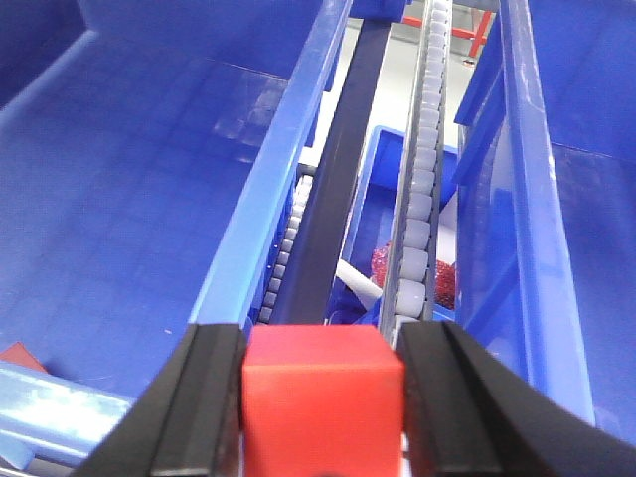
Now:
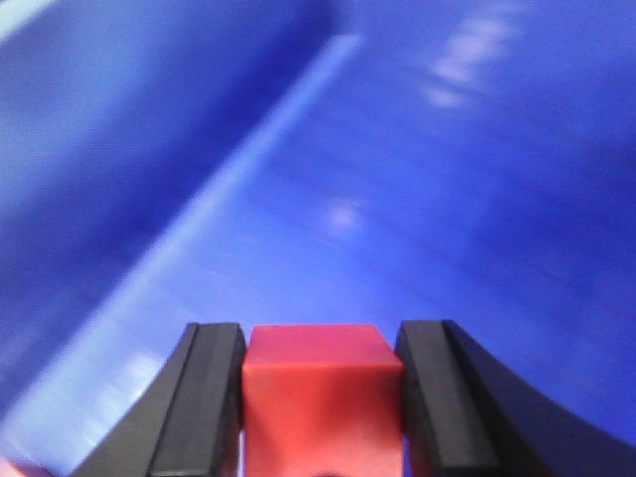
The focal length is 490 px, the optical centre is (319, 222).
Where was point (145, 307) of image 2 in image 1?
out of view
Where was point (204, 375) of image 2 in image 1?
on the gripper
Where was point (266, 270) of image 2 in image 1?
[29, 171]
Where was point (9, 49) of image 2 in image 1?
out of view
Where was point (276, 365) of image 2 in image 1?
moved
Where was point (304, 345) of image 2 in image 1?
moved
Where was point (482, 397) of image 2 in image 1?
on the gripper
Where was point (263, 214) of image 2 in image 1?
[22, 137]
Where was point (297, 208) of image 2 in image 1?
[51, 130]
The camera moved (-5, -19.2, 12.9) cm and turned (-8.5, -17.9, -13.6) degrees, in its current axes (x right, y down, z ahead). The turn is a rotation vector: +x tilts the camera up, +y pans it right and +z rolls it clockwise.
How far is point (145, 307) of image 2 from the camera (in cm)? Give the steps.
Match in image 1: out of view, so can't triangulate
Depth ~ 34.0 cm
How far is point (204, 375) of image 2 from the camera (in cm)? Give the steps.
Match in image 1: it moves with the camera, so can't triangulate
Depth ~ 9.5 cm
